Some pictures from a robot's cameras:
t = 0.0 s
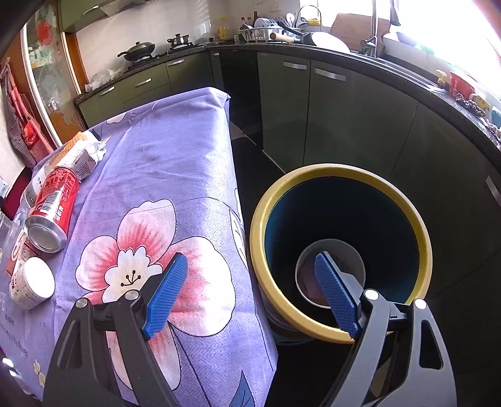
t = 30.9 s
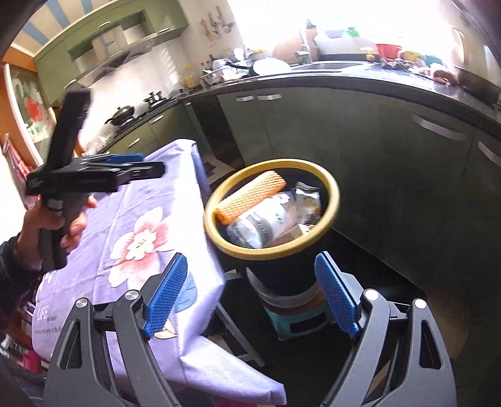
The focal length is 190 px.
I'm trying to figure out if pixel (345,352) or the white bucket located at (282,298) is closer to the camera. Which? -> The white bucket located at (282,298)
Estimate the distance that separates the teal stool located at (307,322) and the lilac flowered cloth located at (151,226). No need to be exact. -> 588 mm
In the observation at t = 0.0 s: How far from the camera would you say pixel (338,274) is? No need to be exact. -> 90 mm
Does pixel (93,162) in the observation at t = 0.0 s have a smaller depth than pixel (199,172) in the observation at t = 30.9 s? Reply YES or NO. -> YES
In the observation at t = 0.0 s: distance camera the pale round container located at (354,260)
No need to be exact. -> 319 mm
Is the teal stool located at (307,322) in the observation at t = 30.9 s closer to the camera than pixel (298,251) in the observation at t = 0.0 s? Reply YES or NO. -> NO
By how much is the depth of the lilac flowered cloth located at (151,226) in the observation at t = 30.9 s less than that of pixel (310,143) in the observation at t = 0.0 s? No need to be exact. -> 478 mm
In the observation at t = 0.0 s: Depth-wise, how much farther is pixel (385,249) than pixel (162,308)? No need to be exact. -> 170 mm
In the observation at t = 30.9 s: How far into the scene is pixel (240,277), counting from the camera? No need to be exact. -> 918 mm
